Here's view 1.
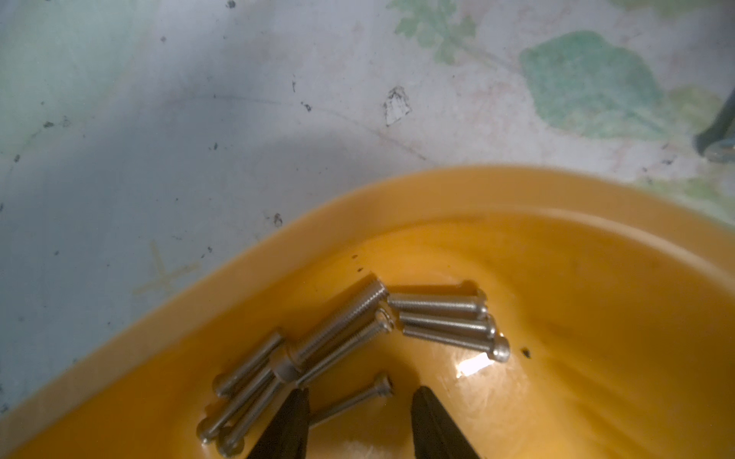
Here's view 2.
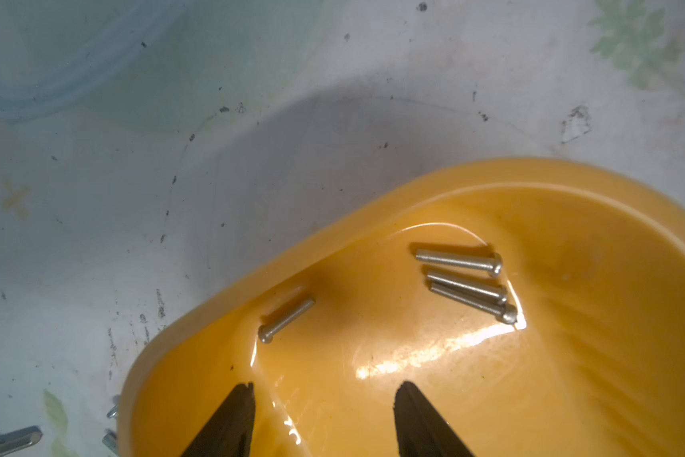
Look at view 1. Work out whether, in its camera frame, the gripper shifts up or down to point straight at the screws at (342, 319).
up
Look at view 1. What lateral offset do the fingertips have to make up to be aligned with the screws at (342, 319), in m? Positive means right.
-0.006
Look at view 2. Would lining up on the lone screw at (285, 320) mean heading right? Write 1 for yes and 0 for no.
0
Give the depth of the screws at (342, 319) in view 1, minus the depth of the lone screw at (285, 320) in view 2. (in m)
-0.044
